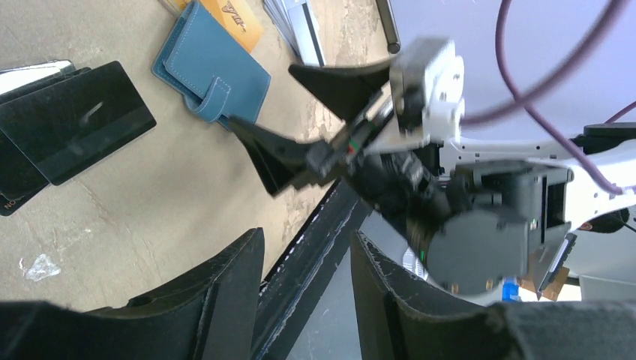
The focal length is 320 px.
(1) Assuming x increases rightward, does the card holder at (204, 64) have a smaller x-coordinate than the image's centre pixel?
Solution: yes
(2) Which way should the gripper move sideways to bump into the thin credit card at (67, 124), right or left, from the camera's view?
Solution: left
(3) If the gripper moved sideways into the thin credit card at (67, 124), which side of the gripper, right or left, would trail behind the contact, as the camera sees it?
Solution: right
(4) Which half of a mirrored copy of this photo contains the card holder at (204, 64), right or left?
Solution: right
